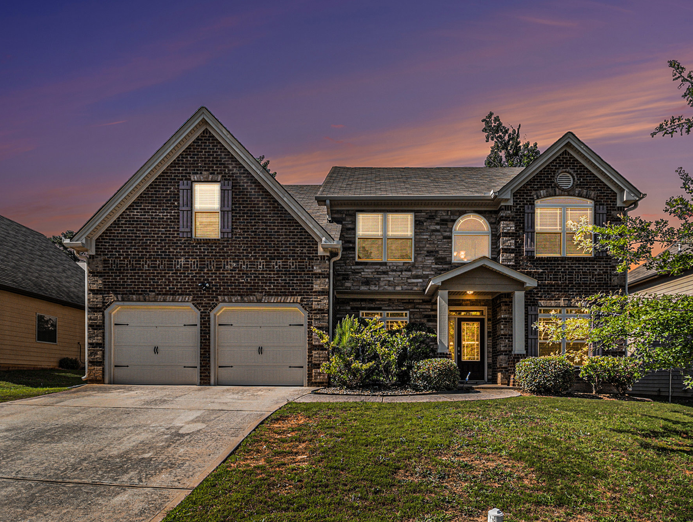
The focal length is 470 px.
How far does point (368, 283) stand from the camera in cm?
1632

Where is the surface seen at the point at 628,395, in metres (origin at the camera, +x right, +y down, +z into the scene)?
(8.87, 4.20, 14.63)

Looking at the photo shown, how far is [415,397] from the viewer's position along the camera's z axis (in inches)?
473

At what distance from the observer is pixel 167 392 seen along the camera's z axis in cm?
1284

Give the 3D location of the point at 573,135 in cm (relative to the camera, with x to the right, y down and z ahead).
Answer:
(753, -414, 1540)

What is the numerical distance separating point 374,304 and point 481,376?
4558 mm

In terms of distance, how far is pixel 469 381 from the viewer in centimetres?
1644

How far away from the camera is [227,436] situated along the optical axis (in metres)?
8.58

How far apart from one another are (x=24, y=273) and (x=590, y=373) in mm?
21995

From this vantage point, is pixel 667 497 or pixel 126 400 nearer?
pixel 667 497

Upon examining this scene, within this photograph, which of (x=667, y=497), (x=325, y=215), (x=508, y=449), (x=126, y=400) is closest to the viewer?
(x=667, y=497)

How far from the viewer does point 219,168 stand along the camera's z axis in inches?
581

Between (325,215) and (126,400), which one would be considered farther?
(325,215)

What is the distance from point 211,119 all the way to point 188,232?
3537 millimetres

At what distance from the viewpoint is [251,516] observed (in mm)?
5897

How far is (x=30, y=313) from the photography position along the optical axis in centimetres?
2018

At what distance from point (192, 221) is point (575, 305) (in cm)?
1253

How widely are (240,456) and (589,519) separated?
510 cm

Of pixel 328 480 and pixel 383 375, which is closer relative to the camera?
pixel 328 480

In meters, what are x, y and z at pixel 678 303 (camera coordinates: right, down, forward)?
(6.42, 0.81, 8.97)

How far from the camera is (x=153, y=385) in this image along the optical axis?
14.2 metres

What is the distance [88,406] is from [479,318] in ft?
39.9

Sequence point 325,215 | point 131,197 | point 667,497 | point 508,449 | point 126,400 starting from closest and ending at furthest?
point 667,497 → point 508,449 → point 126,400 → point 131,197 → point 325,215
